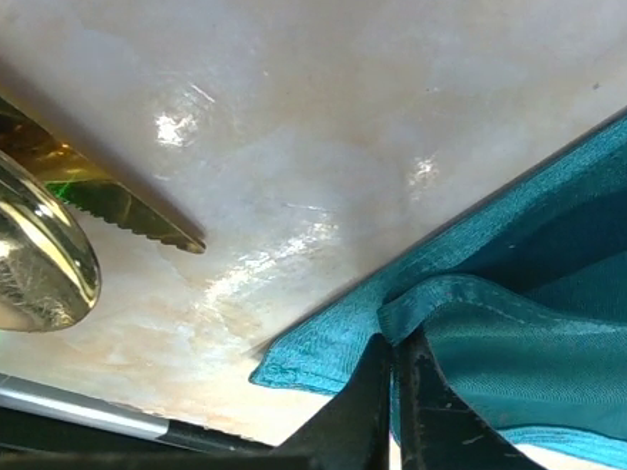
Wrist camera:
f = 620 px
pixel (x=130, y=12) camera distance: 0.081 m
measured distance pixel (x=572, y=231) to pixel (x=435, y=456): 0.065 m
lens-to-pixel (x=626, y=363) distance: 0.168 m
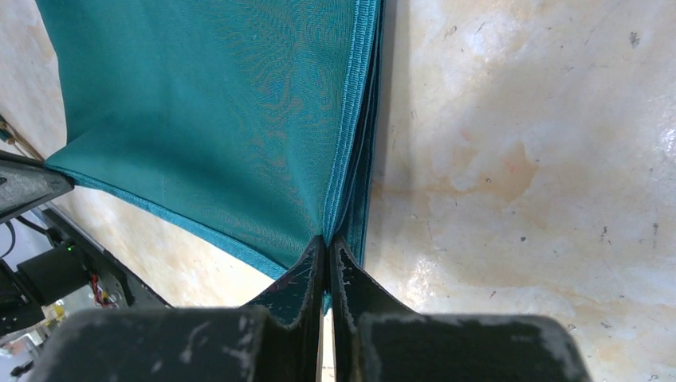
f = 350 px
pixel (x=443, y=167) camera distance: 0.125 m
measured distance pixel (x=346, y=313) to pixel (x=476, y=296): 0.092 m
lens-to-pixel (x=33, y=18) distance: 0.263 m
